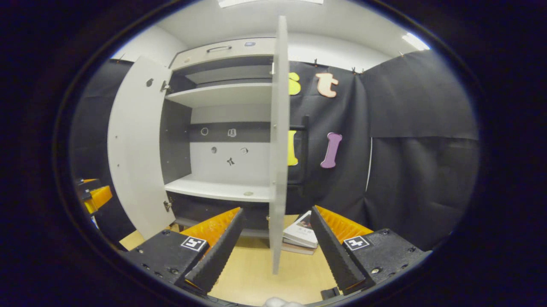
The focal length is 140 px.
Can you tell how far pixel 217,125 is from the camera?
About 66.4 cm

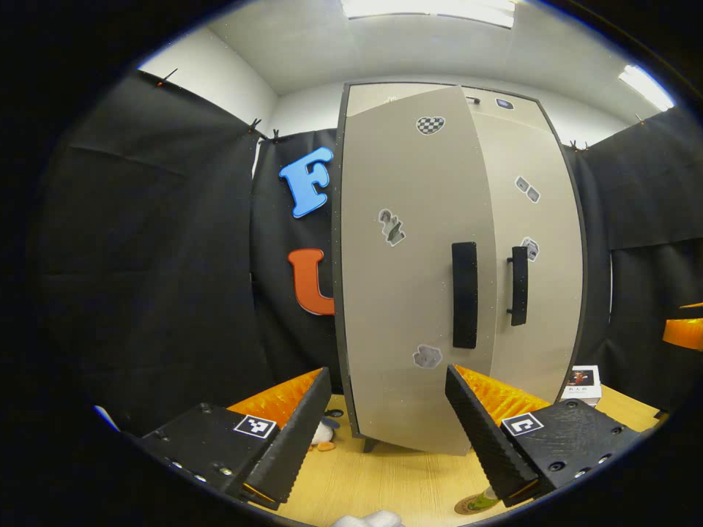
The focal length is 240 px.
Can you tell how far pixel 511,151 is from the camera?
About 27.2 cm

